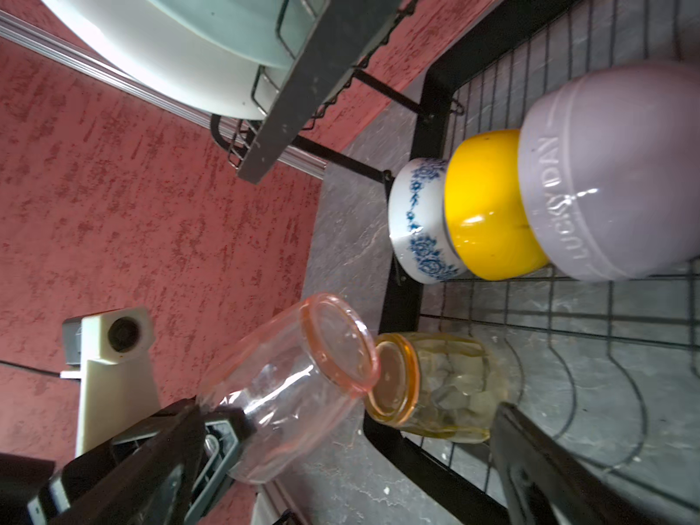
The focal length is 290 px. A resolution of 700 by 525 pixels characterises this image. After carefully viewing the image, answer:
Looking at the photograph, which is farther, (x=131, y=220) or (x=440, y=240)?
(x=131, y=220)

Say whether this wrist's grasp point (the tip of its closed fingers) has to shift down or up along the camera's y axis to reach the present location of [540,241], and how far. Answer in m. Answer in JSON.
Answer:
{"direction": "up", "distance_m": 0.059}

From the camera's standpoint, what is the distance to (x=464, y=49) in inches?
12.87

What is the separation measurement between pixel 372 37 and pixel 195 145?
766 mm

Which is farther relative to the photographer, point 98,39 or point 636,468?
point 636,468

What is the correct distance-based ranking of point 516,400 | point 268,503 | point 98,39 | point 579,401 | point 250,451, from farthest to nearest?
point 268,503 → point 516,400 → point 579,401 → point 250,451 → point 98,39

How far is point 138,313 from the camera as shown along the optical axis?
8.13 inches

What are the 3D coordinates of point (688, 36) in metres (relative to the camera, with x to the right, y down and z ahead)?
(0.237, -0.149, 0.209)

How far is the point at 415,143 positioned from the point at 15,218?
734 mm

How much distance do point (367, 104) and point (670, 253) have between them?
60.2 cm

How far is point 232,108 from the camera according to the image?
0.157 m

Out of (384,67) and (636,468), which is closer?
(636,468)

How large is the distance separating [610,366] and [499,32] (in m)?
0.304

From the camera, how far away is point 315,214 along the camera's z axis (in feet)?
2.859

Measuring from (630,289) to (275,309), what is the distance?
0.691 m

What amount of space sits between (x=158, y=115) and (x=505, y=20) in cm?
73.4

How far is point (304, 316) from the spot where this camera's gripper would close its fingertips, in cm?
7.3

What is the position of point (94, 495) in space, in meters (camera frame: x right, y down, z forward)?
(-0.056, 0.048, 0.065)

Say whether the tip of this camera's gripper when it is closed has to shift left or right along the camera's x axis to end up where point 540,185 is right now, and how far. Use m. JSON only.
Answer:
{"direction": "right", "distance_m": 0.102}

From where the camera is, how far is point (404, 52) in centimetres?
52.0

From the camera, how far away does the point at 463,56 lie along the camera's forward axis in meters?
0.336

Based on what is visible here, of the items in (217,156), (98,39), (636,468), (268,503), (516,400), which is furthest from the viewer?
(217,156)

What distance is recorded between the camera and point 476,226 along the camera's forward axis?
0.202 meters

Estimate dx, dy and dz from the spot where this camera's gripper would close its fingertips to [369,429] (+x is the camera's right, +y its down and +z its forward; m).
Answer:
(0.022, 0.108, 0.205)

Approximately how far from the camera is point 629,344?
0.659ft

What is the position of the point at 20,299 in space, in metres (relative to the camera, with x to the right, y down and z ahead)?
(-0.606, 0.063, 0.532)

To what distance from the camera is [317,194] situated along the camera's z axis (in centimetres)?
88.4
